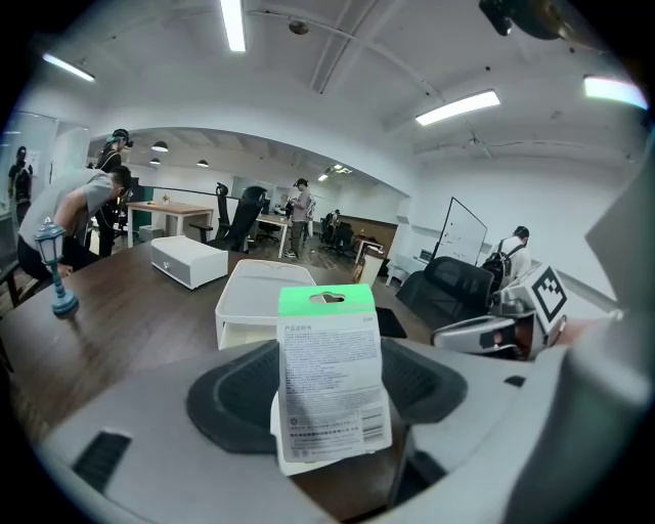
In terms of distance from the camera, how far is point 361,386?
0.260 feet

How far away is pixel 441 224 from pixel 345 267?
2.185 metres

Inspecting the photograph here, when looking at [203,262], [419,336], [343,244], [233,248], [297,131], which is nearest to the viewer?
[203,262]

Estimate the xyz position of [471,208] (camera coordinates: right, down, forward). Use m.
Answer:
(2.426, -0.951, 2.037)

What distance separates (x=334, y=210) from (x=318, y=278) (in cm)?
472.8

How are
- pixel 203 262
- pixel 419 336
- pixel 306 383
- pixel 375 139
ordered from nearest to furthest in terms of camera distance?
pixel 306 383
pixel 203 262
pixel 419 336
pixel 375 139

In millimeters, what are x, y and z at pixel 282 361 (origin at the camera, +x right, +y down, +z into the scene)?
(-29, 60, 83)

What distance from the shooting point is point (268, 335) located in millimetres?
260

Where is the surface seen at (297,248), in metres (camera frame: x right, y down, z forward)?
(-0.710, -0.316, 3.204)

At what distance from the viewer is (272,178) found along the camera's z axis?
4.026 metres

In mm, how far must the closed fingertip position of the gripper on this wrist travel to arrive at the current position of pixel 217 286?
432

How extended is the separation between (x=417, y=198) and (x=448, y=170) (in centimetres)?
93.7

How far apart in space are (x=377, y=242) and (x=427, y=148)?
8.457ft

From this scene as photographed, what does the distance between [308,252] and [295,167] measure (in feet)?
8.820

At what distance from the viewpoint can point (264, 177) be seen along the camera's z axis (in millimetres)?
3936

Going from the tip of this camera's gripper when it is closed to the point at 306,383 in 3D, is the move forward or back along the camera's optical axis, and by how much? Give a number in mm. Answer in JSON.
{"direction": "back", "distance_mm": 31}

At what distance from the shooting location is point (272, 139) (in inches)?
82.96

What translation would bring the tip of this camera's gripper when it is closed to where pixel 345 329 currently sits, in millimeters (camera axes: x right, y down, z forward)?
(1, -12, -18)

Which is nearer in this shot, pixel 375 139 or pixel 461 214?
pixel 461 214

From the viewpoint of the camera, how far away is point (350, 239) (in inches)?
152.30

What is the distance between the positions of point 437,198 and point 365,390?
12.104 ft

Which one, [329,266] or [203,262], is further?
[329,266]

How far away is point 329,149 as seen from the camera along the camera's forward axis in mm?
2415

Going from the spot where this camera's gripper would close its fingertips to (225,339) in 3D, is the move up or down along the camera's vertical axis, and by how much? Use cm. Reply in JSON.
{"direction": "down", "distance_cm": 5.5}

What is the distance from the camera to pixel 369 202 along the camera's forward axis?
14.868 ft

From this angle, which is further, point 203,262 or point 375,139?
point 375,139

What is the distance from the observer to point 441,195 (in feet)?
8.502
